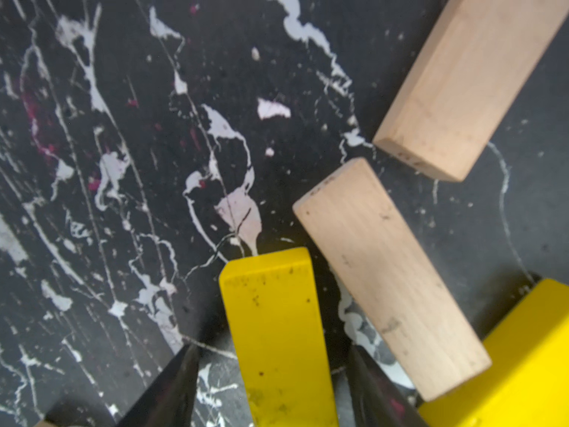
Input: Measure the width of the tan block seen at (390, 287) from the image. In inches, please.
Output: 1.0 in.
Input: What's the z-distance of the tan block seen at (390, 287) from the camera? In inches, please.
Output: 2.9 in.
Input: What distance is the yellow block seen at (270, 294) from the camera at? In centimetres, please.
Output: 7.2 cm.
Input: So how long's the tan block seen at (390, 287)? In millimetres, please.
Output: 75 mm.
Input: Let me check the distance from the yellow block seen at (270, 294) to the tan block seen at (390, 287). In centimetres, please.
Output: 3.6 cm.
